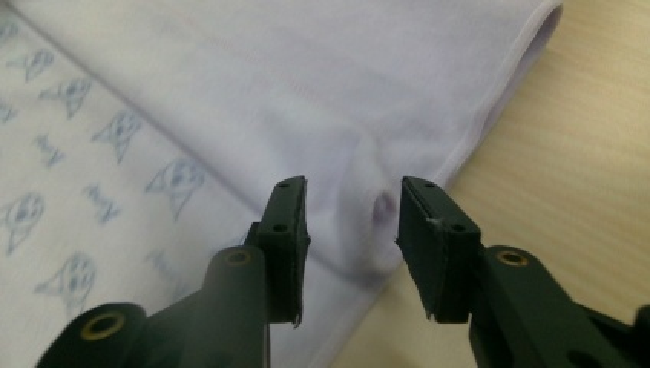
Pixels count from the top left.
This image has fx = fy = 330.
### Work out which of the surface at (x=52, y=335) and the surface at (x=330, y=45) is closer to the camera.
The surface at (x=52, y=335).

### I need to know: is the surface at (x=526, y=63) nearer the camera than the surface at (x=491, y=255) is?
No.

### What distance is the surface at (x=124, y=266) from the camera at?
157 millimeters.

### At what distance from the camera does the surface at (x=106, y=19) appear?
240 millimeters.

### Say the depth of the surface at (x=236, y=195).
168 millimeters.

